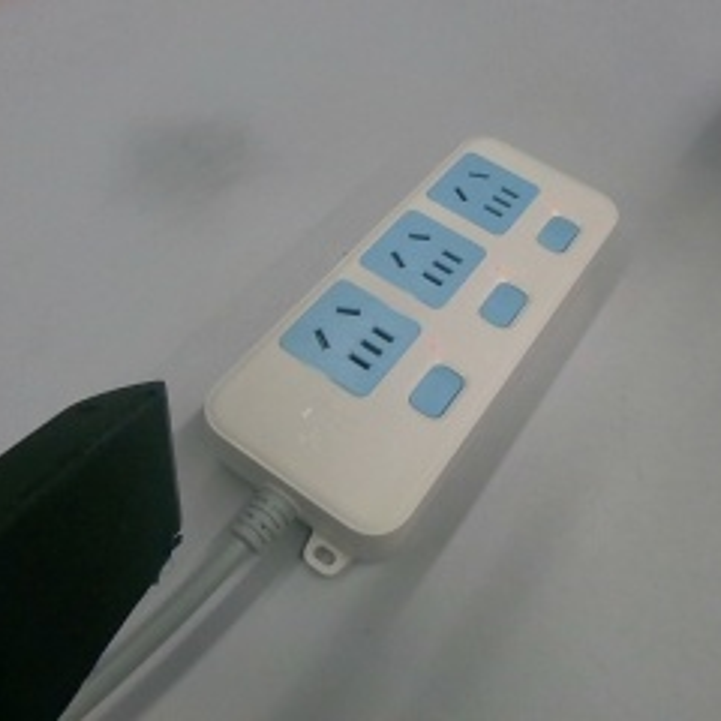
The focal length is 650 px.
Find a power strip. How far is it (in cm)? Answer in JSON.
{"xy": [346, 410], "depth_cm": 19.6}
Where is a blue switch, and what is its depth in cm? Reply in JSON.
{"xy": [440, 386], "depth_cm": 20.4}
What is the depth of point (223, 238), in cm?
26.5
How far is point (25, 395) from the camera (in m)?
0.220
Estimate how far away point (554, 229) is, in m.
0.245
